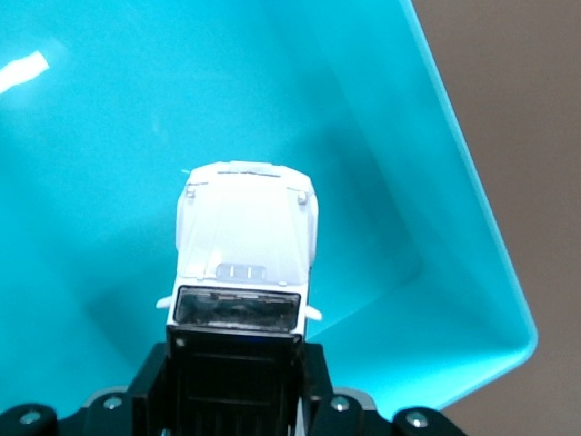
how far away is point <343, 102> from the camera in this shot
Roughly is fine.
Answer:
11 in
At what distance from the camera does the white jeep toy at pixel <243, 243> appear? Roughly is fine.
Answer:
6 in
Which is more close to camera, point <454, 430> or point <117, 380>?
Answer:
Point <454, 430>
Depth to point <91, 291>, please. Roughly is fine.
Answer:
11 in
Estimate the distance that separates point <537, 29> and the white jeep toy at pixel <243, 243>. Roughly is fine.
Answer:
11 in
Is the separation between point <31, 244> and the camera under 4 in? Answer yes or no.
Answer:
No
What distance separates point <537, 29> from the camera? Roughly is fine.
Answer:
12 in
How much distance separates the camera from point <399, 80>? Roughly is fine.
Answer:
9 in
